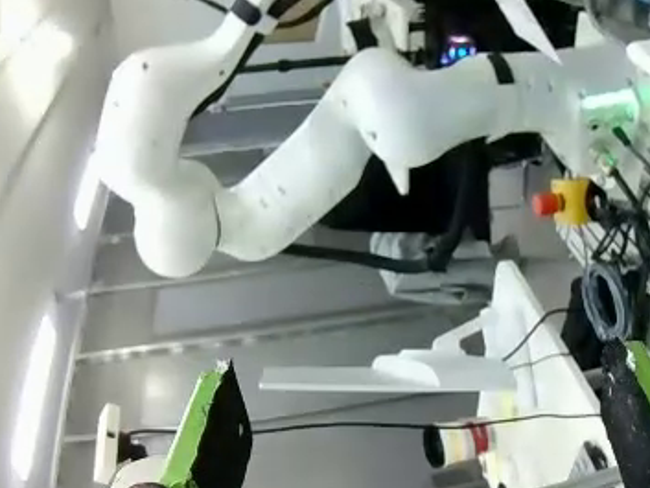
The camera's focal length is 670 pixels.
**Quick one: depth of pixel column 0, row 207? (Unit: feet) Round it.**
10 ft

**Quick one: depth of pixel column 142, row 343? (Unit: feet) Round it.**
12 ft

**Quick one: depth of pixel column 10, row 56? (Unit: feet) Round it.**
11 ft

